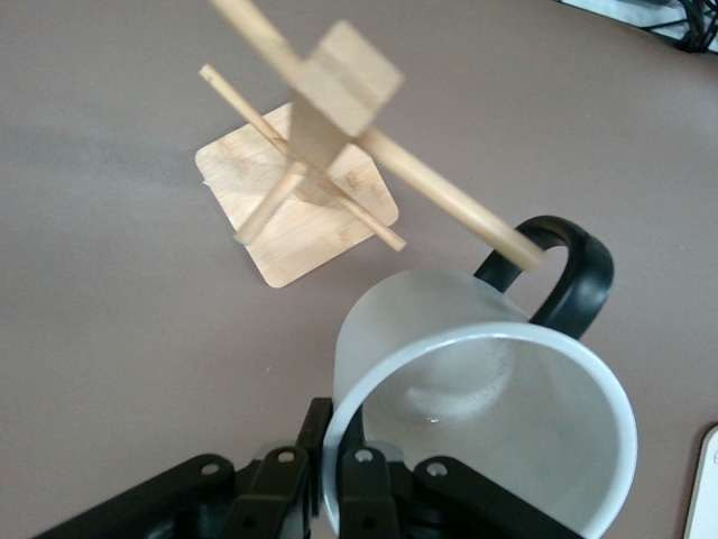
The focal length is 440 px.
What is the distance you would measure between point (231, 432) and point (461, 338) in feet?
1.392

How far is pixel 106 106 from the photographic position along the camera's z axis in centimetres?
42.0

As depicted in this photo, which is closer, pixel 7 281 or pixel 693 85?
pixel 7 281

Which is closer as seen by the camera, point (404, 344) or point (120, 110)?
point (404, 344)

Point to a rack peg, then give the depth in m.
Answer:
(449, 202), 0.147 m

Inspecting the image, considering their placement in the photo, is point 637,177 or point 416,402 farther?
point 637,177

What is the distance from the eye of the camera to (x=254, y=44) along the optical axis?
151 millimetres

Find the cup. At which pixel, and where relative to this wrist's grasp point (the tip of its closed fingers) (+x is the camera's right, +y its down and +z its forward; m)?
[482, 417], offset (0.067, 0.005, 0.041)

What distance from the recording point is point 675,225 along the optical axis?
21.61 inches

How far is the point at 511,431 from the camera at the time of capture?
18.7 centimetres

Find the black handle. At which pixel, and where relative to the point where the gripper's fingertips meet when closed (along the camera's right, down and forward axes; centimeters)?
[567, 286], offset (6.6, -5.9, -4.6)

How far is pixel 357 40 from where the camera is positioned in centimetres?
13.0

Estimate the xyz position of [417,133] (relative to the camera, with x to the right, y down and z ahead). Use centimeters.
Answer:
(6.1, -15.5, 47.7)

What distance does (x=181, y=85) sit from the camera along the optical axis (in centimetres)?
43.1

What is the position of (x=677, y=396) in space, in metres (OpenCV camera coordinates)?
(0.420, 0.164, 0.575)

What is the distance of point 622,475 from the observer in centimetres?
13.4

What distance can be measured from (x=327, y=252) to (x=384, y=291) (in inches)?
11.46

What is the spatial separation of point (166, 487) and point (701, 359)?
69.3cm

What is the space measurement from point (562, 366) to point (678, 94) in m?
0.552

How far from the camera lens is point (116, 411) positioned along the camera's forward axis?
0.449 meters
